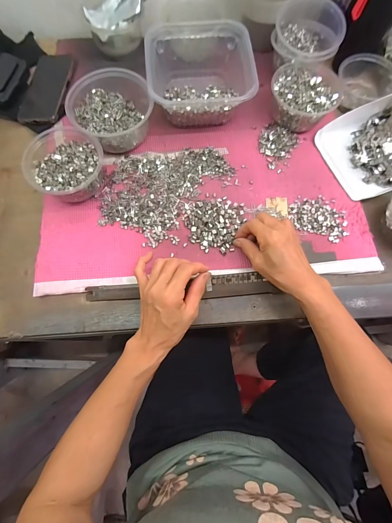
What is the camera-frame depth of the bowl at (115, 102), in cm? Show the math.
Edges: (65, 106), (153, 106)
Real span across the view ≈ 14.9 cm
Span in pixels = 153 − 65 = 88 px
Focal length ≈ 260 px
Distance = focal length × real span / span in pixels = 260 × 14.9 / 88 = 44.0 cm
